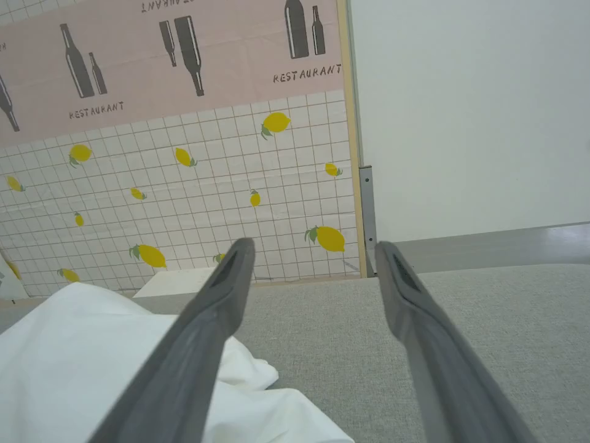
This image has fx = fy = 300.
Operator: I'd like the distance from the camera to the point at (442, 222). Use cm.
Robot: About 102.7 centimetres
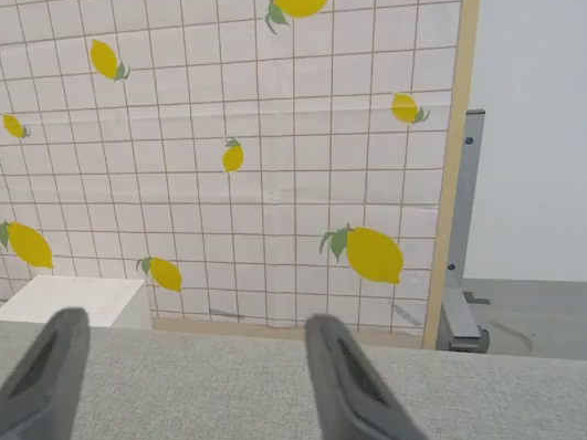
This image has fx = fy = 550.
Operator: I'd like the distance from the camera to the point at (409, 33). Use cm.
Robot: About 72.7 centimetres
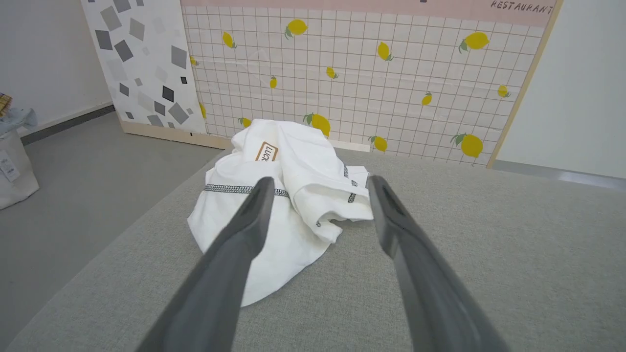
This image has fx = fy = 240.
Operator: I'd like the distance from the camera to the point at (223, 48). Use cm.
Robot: About 94.9 centimetres
